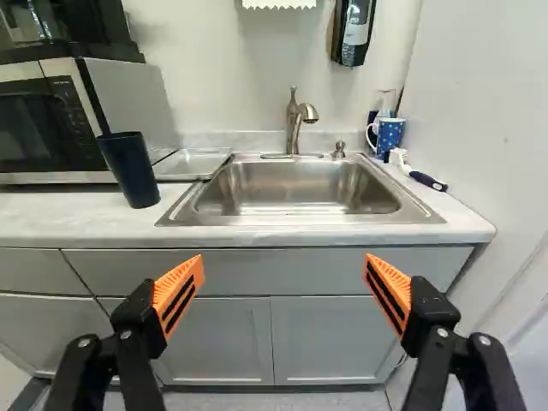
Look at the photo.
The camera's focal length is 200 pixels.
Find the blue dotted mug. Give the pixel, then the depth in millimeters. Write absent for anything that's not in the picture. [389, 134], 753 millimetres
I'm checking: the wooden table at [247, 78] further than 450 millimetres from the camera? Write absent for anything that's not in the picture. absent
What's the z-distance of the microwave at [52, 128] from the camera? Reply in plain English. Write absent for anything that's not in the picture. In camera coordinates, the microwave at [52, 128] has a depth of 496 millimetres.
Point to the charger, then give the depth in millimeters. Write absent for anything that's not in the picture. absent
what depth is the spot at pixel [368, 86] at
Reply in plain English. The distance between the lens and the spot at pixel [368, 86] is 815 millimetres.
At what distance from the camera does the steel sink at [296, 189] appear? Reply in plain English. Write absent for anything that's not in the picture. From the viewpoint of this photo, the steel sink at [296, 189] is 864 millimetres away.
